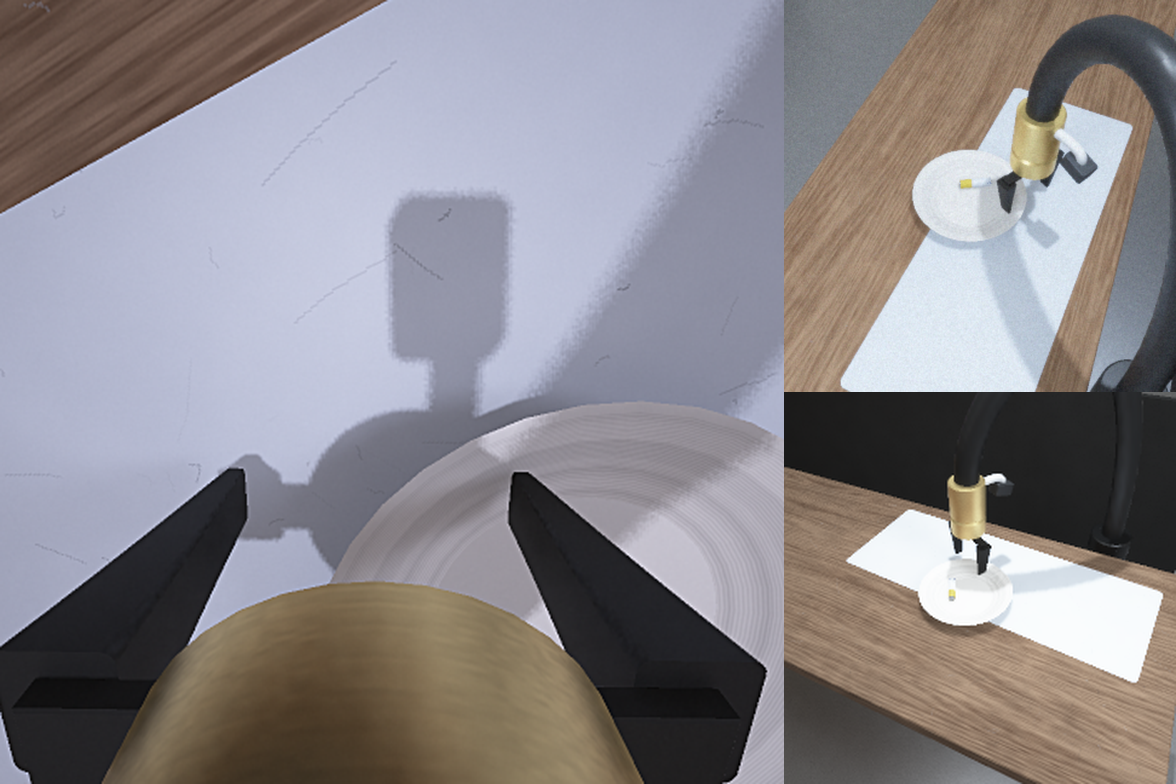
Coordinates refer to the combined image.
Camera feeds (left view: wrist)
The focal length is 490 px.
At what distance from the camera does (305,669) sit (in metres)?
0.047

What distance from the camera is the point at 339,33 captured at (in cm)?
12.7

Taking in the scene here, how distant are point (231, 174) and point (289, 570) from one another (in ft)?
0.418

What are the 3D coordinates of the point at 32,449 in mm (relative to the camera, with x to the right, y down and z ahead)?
(-115, 19, 155)

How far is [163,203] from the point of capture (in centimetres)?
13.6

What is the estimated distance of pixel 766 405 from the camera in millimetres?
159

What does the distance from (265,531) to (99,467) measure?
2.26 inches

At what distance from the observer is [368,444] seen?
15.8cm

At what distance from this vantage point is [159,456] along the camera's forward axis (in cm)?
15.7

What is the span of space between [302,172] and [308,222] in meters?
0.013

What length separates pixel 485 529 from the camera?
16.3cm

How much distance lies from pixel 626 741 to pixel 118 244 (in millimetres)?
160

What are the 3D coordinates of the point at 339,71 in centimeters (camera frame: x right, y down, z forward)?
(-1.4, -8.3, 12.9)

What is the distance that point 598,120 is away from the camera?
0.442 feet
